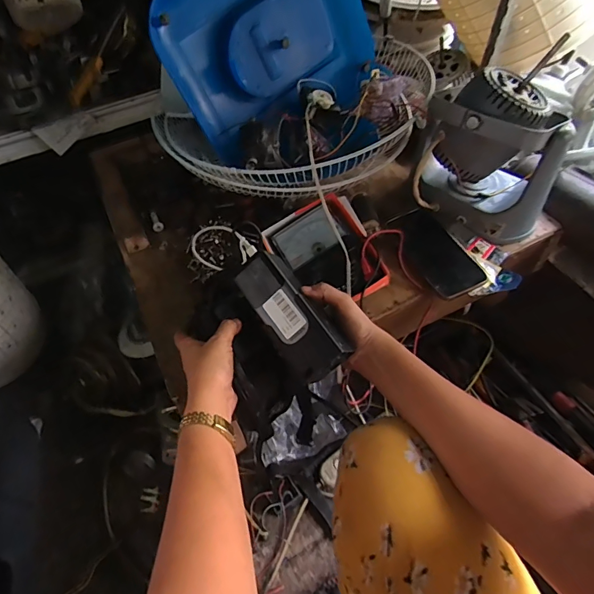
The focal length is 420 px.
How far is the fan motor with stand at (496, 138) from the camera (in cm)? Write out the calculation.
Edge pixels: (567, 33), (485, 241)
Real size ≈ 32.3 cm
Apparent size = √((567 - 485)² + (241 - 33)²) = 224 px
Distance from the camera = focal length × real size / apparent size = 420 × 32.3 / 224 = 60.6 cm
